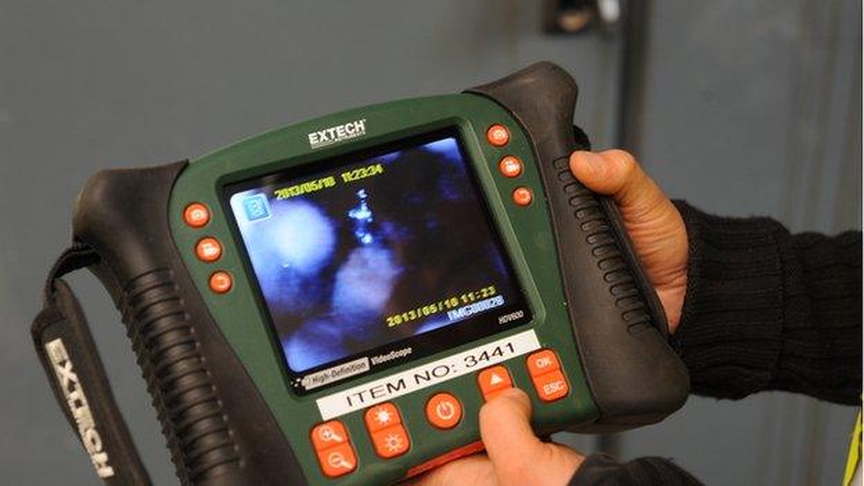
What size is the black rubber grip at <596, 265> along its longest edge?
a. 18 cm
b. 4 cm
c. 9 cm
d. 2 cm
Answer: a
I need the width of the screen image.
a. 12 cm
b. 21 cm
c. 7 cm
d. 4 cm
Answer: a
